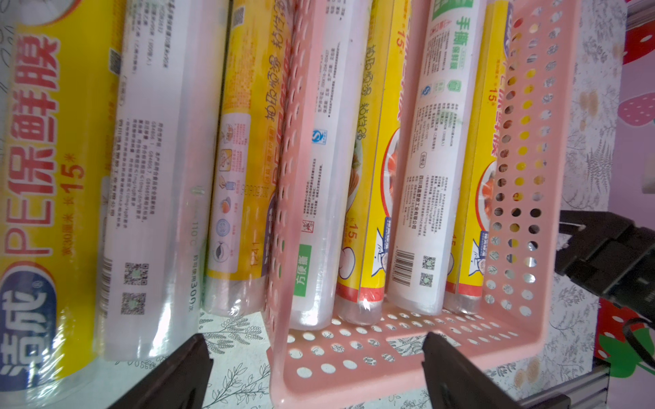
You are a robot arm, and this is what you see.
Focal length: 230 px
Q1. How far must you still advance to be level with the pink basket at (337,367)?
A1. It's 1.9 centimetres.

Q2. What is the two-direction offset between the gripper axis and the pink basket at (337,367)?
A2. Shift 1.0 centimetres to the right and 5.0 centimetres down.

